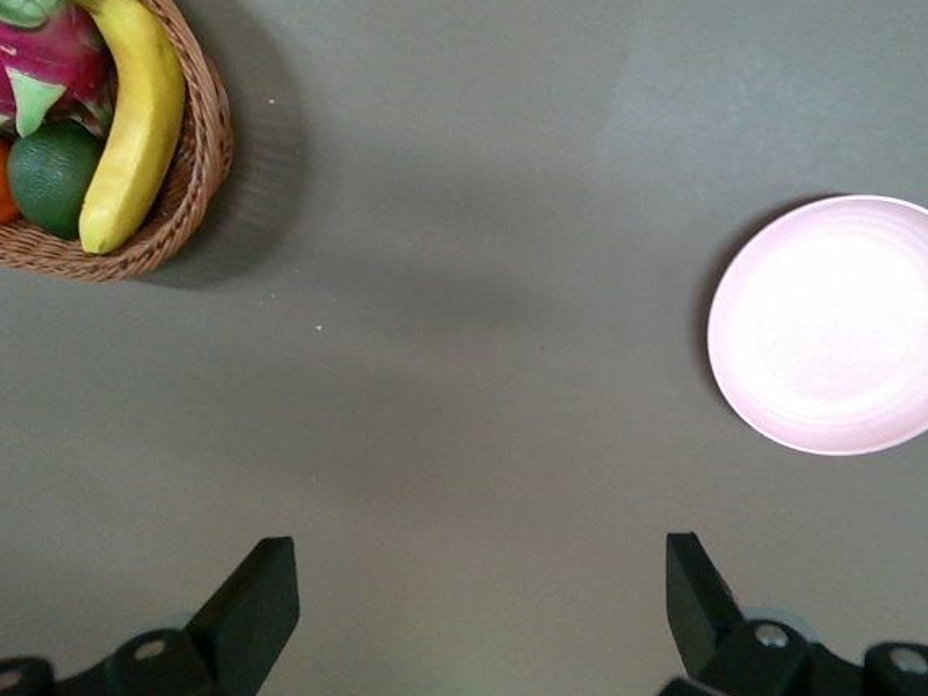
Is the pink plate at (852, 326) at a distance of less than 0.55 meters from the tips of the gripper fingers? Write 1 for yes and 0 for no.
1
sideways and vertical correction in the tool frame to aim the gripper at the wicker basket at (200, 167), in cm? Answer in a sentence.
The sideways and vertical offset from the gripper's axis to the wicker basket at (200, 167) is 21.1 centimeters left and 13.1 centimeters up.
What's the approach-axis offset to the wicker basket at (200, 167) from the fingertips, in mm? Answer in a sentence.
Along the gripper's pointing direction, the wicker basket at (200, 167) lies ahead of the fingertips by 289 millimeters.
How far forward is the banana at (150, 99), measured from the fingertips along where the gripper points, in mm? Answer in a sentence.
Measured along the approach axis, the fingertips are short of the banana at (150, 99) by 298 millimeters.
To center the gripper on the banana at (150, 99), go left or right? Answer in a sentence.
To grasp the banana at (150, 99), the jaws have to slide left.
